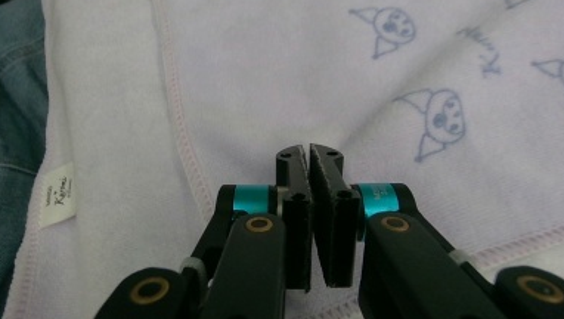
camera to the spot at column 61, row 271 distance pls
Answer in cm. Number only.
11.5
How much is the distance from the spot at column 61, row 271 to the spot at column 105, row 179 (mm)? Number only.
37
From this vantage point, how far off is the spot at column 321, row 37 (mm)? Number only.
145
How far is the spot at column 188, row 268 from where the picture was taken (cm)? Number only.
6.6
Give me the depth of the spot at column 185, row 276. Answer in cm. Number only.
6.2
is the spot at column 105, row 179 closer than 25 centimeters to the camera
Yes
